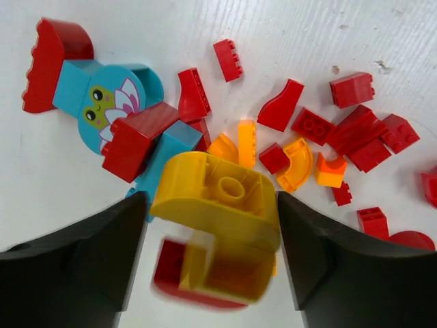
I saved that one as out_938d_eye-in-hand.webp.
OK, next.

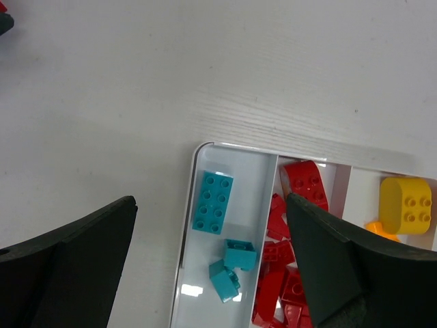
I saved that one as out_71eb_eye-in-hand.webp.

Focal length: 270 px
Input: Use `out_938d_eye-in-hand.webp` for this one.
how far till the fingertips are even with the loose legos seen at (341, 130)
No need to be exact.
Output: 0.05 m
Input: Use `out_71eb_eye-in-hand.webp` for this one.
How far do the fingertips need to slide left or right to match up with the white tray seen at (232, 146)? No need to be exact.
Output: right: 0.02 m
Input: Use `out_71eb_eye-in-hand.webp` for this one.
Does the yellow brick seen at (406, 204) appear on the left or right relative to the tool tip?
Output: right
